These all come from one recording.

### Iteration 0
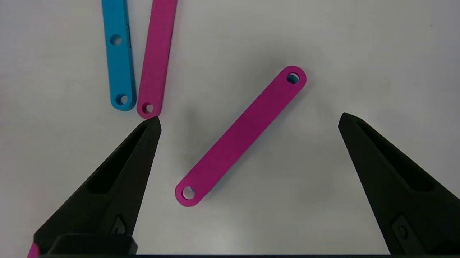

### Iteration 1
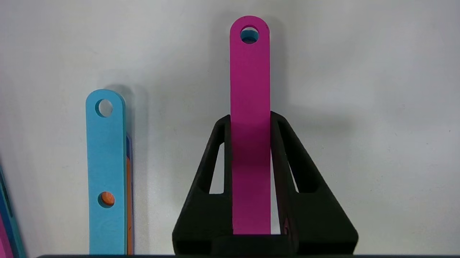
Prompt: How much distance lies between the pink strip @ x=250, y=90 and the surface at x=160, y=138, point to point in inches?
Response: About 2.3in.

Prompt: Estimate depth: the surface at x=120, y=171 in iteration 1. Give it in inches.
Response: The camera is 4.9in from the surface at x=120, y=171 in iteration 1.

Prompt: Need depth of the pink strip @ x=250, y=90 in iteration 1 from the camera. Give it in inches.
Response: It's 4.5in away.

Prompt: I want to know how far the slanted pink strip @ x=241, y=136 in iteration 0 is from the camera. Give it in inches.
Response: That's 6.6in.

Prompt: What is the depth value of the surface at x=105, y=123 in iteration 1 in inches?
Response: About 4.8in from the camera.

